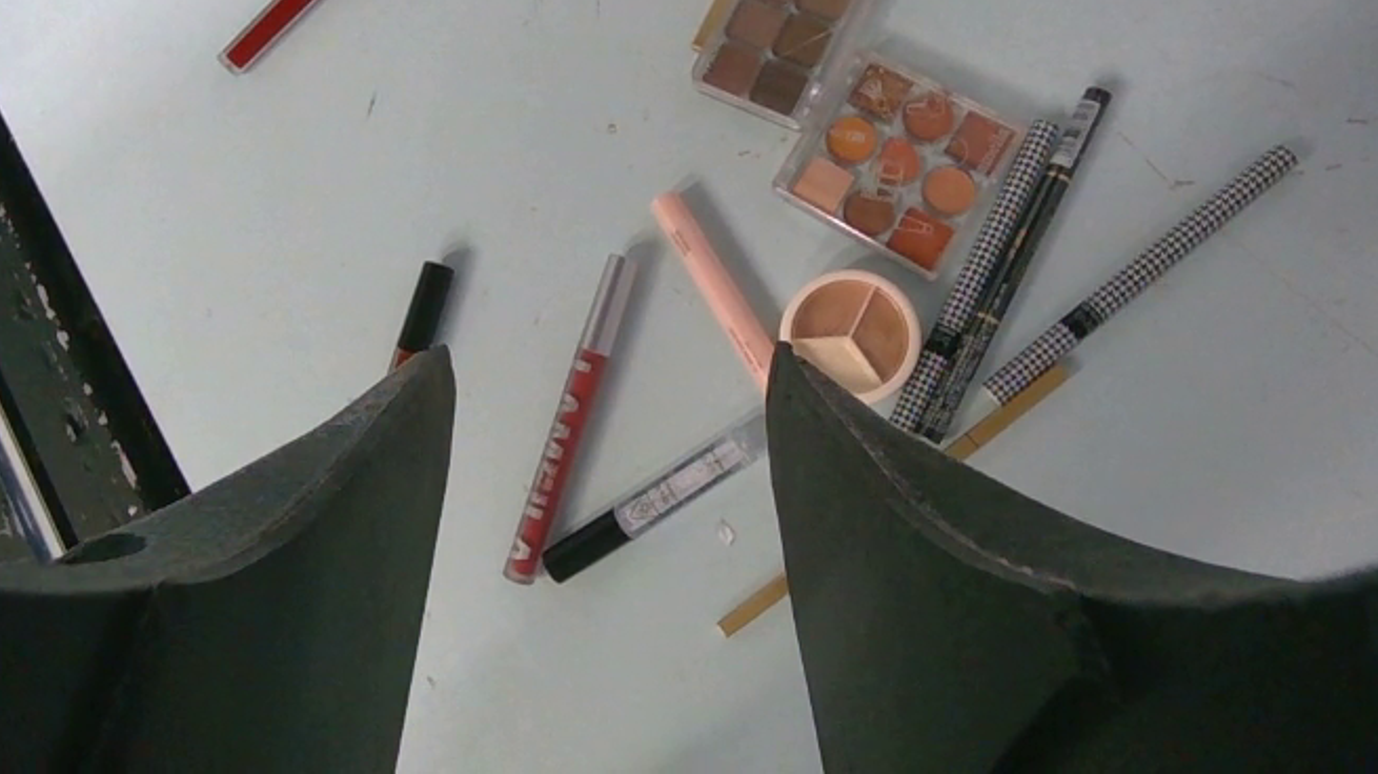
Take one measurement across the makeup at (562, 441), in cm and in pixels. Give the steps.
Real size ≈ 13.2 cm
Edges: (516, 582), (624, 259)
Apparent size = √((624 − 516)² + (582 − 259)²) = 341 px
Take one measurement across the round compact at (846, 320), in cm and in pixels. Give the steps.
Real size ≈ 4.6 cm
Edges: (804, 290), (912, 367)
Apparent size = √((912 − 804)² + (367 − 290)²) = 133 px
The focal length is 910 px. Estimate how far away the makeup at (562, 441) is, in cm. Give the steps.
Distance from the camera = focal length × real size / apparent size = 910 × 13.2 / 341 = 35.2 cm
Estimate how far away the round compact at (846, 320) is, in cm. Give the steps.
Distance from the camera = focal length × real size / apparent size = 910 × 4.6 / 133 = 31.5 cm
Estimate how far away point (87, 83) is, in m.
0.463
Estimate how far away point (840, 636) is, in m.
0.102
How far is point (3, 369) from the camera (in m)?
0.444
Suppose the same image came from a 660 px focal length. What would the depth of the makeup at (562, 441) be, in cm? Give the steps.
Distance from the camera = focal length × real size / apparent size = 660 × 13.2 / 341 = 25.5 cm
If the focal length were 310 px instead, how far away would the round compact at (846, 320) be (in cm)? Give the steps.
Distance from the camera = focal length × real size / apparent size = 310 × 4.6 / 133 = 10.7 cm
